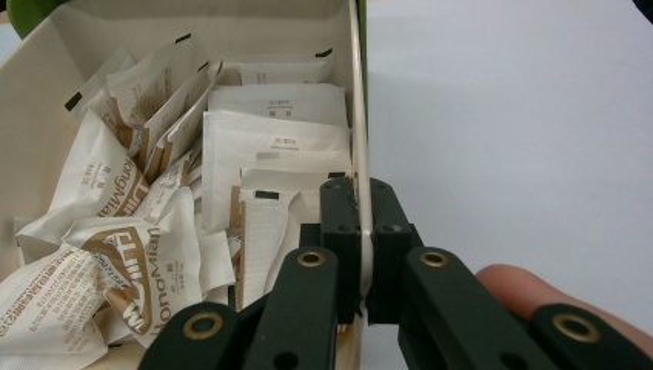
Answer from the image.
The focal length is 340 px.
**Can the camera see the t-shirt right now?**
No.

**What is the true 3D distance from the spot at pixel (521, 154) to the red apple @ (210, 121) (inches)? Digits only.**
Red apple not visible.

**What's the distance to the spot at pixel (222, 181) from the camera position (inches)? Digits only.**
5.6

**what is distance of the spot at pixel (125, 178) to the camera
[inches] Digits only.**
6.0

**Find any sachets. Give the pixel, then the depth in inches.**
(270, 145), 5.6 inches

